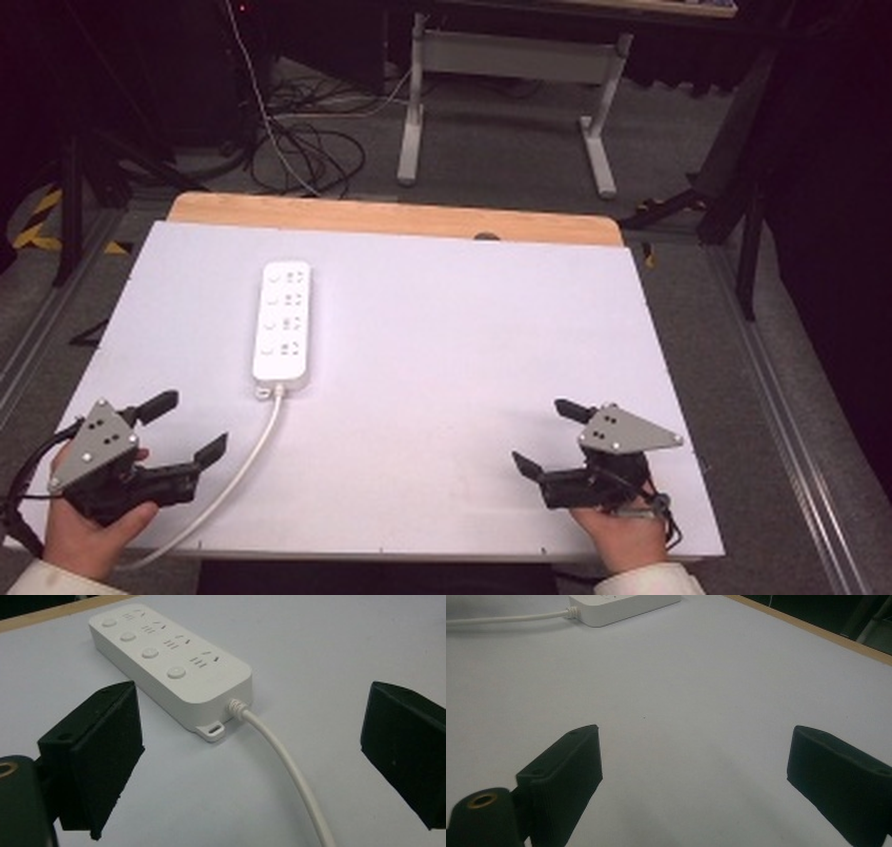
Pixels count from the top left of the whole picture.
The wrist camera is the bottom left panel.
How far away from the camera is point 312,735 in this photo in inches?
8.98

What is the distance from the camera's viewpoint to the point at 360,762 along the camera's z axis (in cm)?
20.7

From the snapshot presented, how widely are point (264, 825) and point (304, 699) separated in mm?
124

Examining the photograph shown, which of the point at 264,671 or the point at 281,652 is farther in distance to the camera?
the point at 281,652

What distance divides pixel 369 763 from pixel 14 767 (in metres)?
0.20

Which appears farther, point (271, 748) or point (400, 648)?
point (400, 648)

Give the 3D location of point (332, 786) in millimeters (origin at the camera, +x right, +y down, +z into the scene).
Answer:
(73, 44, 194)

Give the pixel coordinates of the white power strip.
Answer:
(168, 667)

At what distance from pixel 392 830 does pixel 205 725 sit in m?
0.14

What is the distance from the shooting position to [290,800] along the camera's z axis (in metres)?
0.19

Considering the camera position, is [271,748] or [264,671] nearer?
[271,748]

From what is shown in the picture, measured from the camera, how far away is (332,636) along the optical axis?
0.34 metres

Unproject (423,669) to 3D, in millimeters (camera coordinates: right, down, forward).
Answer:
(198, -52, 281)

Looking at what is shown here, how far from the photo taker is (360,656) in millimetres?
302

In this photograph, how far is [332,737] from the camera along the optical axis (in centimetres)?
22.5

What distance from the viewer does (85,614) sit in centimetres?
40.6

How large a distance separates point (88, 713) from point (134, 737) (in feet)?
0.06

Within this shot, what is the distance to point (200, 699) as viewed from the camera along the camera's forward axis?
21.8cm
